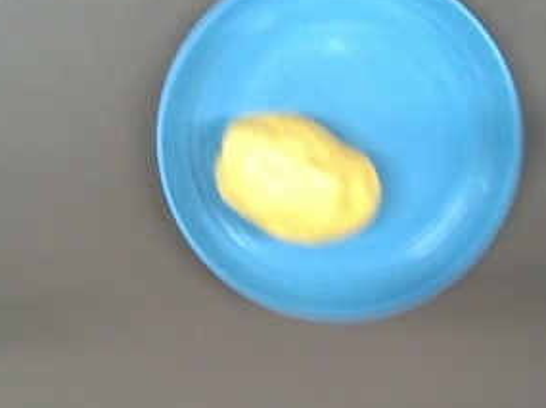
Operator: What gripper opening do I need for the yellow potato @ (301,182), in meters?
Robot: A gripper closing on the yellow potato @ (301,182) needs an opening of about 0.06 meters.
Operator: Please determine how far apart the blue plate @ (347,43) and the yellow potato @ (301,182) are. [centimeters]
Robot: The estimated distance from the yellow potato @ (301,182) to the blue plate @ (347,43) is 9 centimeters.
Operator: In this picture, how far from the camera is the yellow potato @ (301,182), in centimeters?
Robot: In camera coordinates, the yellow potato @ (301,182) has a depth of 38 centimeters.
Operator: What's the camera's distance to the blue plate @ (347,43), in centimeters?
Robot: The distance between the lens and the blue plate @ (347,43) is 41 centimeters.
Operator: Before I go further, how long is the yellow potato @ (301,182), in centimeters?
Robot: The longest visible dimension of the yellow potato @ (301,182) is 9 centimeters.
